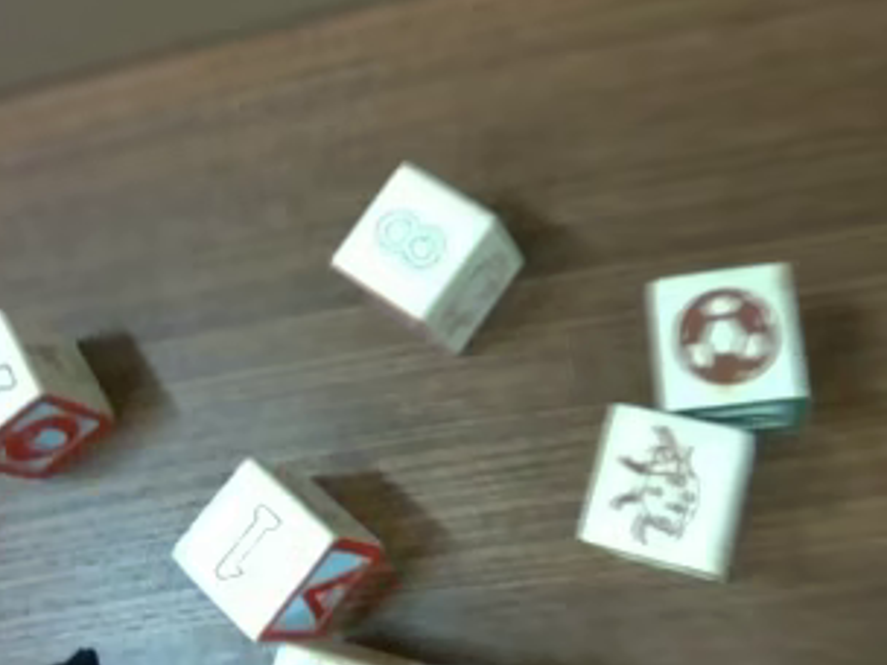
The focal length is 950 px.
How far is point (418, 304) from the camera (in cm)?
22.4
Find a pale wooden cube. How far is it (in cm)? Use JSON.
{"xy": [427, 252], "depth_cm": 22.7}
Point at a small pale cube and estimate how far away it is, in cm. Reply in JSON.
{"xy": [672, 468], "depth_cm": 20.1}
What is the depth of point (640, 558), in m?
0.20
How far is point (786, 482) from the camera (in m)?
0.23
